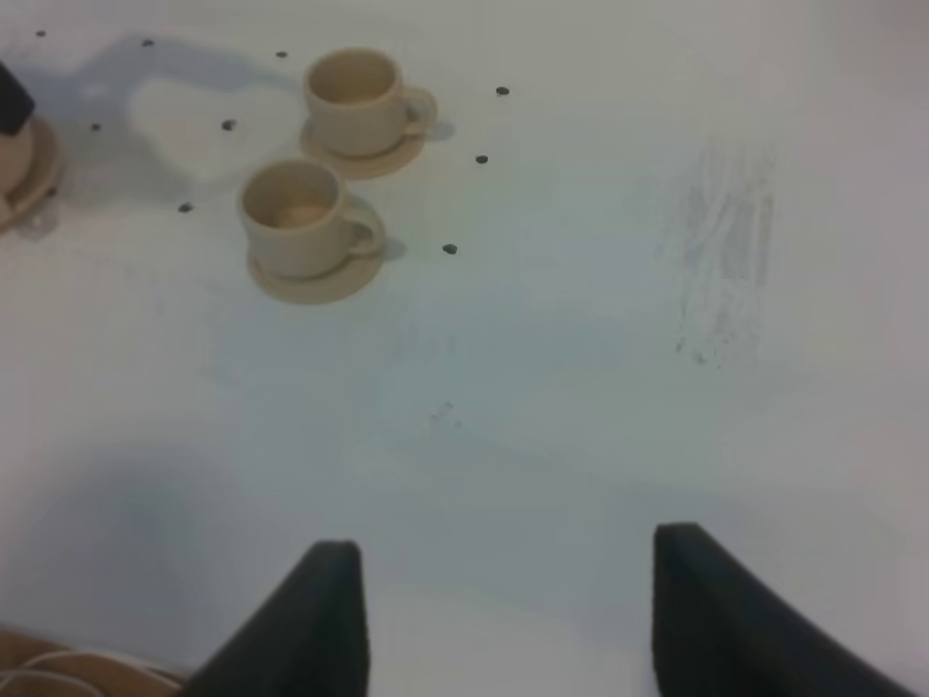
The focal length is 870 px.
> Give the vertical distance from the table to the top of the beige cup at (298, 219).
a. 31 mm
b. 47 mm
b
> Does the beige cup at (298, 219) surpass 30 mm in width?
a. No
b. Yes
b
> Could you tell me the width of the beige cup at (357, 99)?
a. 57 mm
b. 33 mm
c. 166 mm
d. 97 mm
a
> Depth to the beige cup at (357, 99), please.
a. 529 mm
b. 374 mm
a
